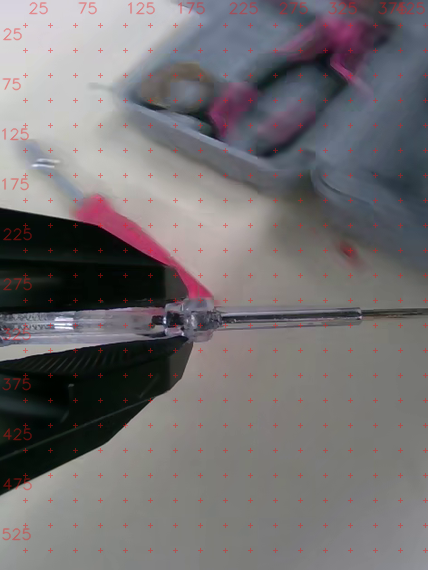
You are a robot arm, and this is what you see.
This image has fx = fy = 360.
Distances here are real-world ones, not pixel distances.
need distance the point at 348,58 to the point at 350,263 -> About 10.7cm.
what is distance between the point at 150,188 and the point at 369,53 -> The distance is about 12.3cm.
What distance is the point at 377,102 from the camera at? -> I'd estimate 15.4cm.
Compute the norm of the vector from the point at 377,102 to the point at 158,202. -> approx 10.6cm
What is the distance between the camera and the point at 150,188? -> 16.9cm from the camera.
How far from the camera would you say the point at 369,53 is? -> Roughly 16.9cm.
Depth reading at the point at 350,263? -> Roughly 13.2cm.
